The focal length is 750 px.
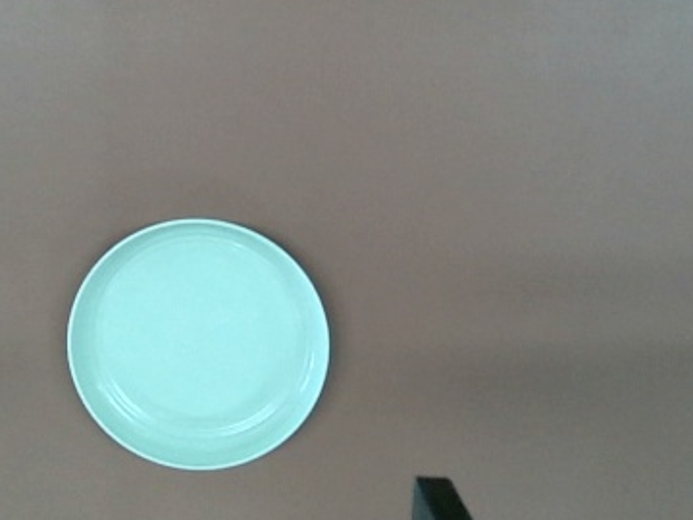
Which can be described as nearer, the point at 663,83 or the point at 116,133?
the point at 116,133

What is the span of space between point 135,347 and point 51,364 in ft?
0.234

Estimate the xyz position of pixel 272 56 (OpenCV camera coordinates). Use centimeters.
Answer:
(-5.5, -15.0, 54.0)

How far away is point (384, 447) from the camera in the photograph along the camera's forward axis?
614 millimetres

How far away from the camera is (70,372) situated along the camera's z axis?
57.5cm

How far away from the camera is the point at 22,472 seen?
23.19 inches

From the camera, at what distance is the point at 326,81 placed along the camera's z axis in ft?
1.799

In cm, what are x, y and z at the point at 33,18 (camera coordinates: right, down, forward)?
(-22.9, -17.8, 51.5)

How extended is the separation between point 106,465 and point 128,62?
0.322 m

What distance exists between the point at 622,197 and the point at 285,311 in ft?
0.882

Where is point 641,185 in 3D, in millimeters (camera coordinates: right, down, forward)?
(220, -57, 590)

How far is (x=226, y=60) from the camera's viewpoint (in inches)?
21.14

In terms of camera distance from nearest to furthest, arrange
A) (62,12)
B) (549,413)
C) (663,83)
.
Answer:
(62,12) → (663,83) → (549,413)

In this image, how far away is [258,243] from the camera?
54.9 cm

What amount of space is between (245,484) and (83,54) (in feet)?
1.187

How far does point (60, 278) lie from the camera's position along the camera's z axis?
55.8 centimetres

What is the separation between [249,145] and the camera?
0.552 m

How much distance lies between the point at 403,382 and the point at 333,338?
66 mm

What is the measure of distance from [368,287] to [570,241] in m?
0.157

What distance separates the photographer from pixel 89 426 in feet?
1.924

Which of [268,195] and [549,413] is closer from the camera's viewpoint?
[268,195]

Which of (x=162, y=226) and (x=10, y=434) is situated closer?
(x=162, y=226)

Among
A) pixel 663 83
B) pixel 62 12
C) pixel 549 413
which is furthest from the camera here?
pixel 549 413
